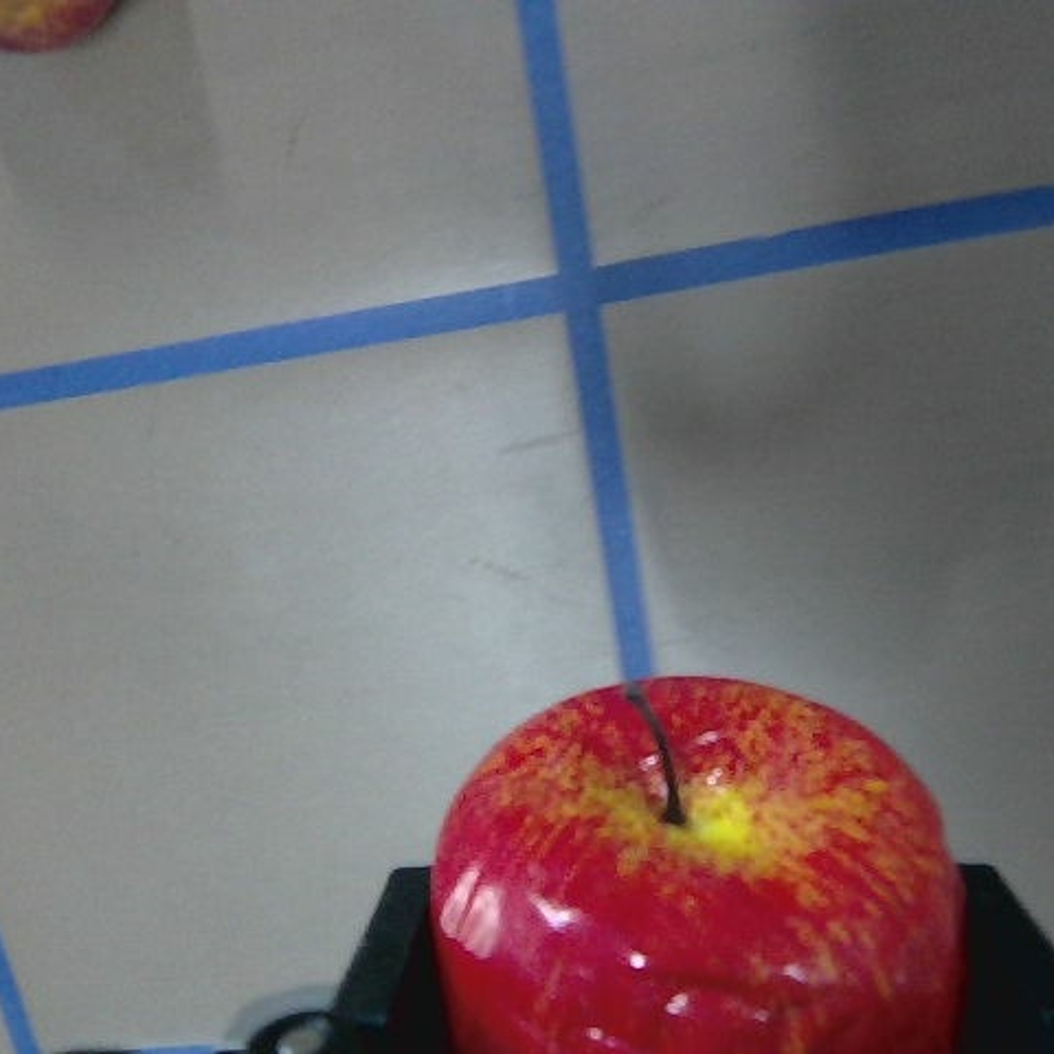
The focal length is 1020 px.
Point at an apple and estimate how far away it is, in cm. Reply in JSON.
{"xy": [690, 866], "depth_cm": 12.0}
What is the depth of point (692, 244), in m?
0.267
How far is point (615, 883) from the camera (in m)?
0.118
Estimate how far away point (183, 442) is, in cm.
29.5
